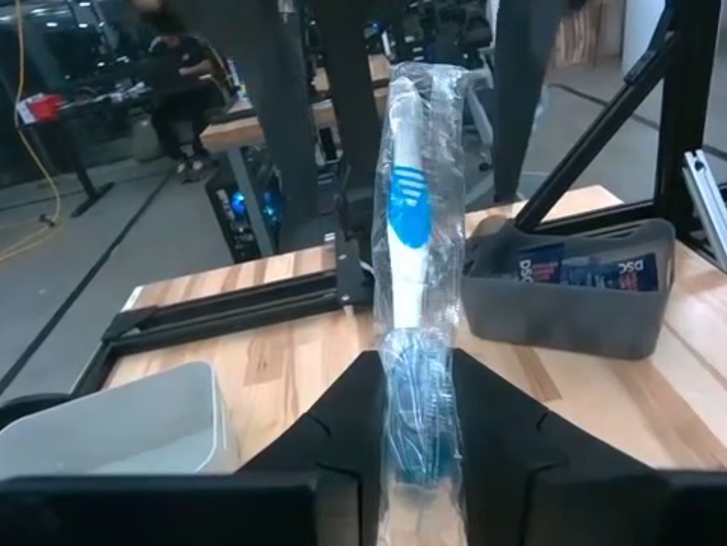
- What distance is the spot at pixel (471, 370) from the camera at?
- In this image, the depth of the spot at pixel (471, 370) is roughly 9.2 cm.
- Compute the depth of the spot at pixel (676, 408) in camera coordinates.
- From the viewpoint of this photo, the spot at pixel (676, 408) is 39.3 cm away.
- From this vantage point, how far off is the spot at pixel (37, 270)?
- From the viewpoint of this photo, the spot at pixel (37, 270) is 319.3 cm away.
